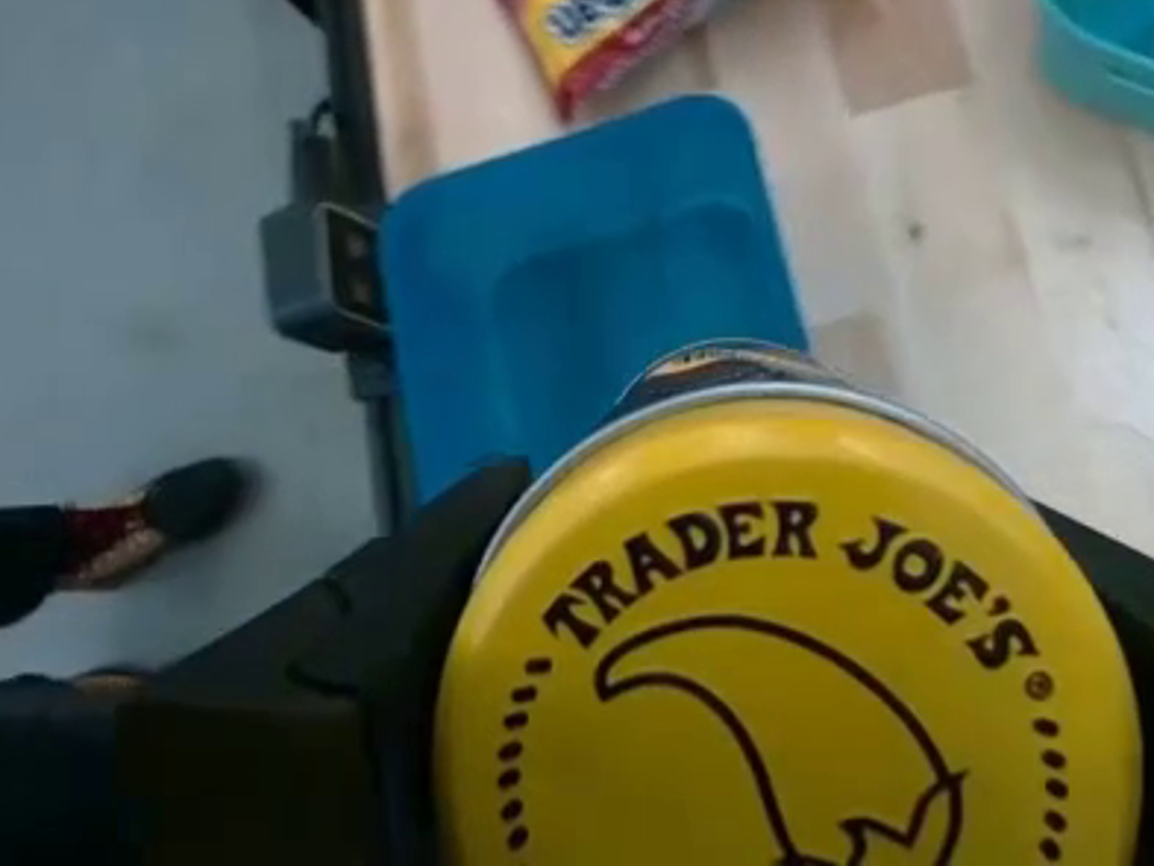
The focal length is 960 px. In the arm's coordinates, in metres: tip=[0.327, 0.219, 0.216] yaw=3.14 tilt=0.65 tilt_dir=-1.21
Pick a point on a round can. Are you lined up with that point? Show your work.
Round can: pixel (791, 656)
Spot straight below the gripper: (739, 503)
Error right in the picture ≈ 0.011 m
Error up in the picture ≈ -0.013 m
Picture right, in the arm's axes = (cos(yaw), sin(yaw)) = (cos(3.14), sin(3.14)) = (-1.000, 0.002)
Picture up, in the arm's axes = (-sin(yaw), cos(yaw)) = (-0.002, -1.000)
Move = error right · picture right + error up · picture up = 0.011 · (-1.000, 0.002) + (-0.013) · (-0.002, -1.000) = (-0.011, 0.013) m
New position = tip + move = (0.327, 0.219) + (-0.011, 0.013) = (0.316, 0.232) m
Length of the move = √((-0.011)² + 0.013²) = 0.017 m
Lined up (within 0.02 m)? 0.017 < 0.02, so yes
